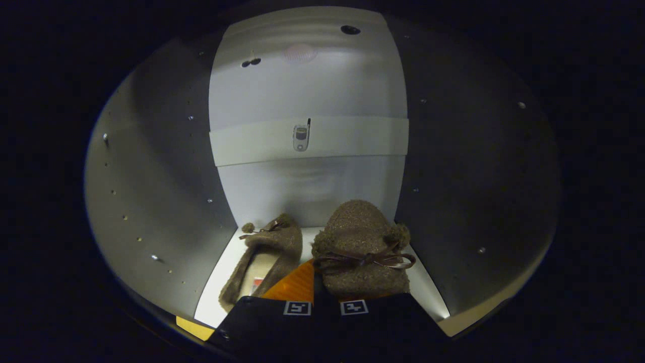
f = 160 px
viewer distance to the small metal fitting at pixel x=210, y=200: 23 cm
viewer distance to the spot at x=414, y=285: 16 cm
viewer distance to the spot at x=312, y=66: 18 cm
viewer distance to the spot at x=406, y=102: 21 cm
viewer distance to the spot at x=458, y=177: 14 cm
viewer distance to the spot at x=415, y=238: 23 cm
the spot at x=329, y=93 camera depth: 21 cm
the spot at x=260, y=96 distance from lens: 20 cm
